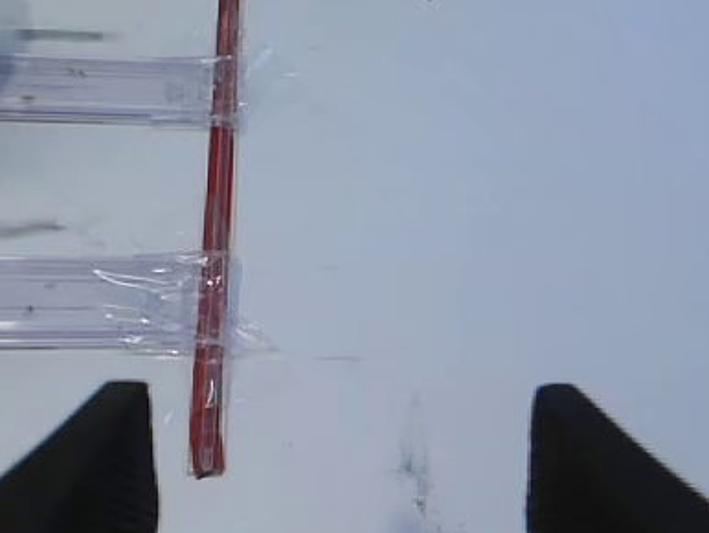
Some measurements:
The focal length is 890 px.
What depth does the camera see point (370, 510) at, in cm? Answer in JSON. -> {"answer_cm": 28.8}
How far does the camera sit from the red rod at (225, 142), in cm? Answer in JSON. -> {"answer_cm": 35.9}
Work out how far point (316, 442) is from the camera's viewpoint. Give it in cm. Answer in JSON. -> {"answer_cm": 29.7}
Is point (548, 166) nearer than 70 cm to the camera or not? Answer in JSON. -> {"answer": true}
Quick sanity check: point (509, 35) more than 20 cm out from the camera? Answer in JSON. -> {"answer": true}
